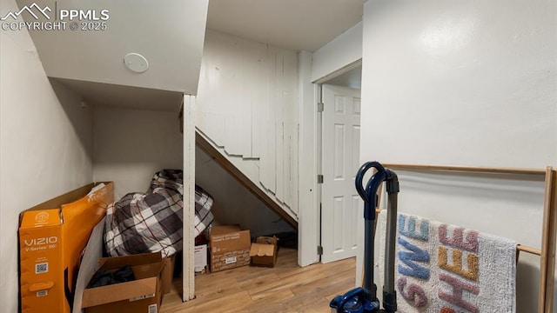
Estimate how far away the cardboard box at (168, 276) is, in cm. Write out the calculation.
Edges: (170, 255), (165, 294)
Physical size ~ 33.3 cm
Apparent size = sqrt((170 - 165)**2 + (294 - 255)**2) = 39 px
Focal length ~ 220 px
Depth = focal length * physical size / apparent size = 220 * 33.3 / 39 = 187.8 cm
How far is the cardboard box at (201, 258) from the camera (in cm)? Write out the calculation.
Edges: (200, 244), (200, 273)
Physical size ~ 28.3 cm
Apparent size = 273 - 244 = 29 px
Depth = focal length * physical size / apparent size = 220 * 28.3 / 29 = 214.7 cm
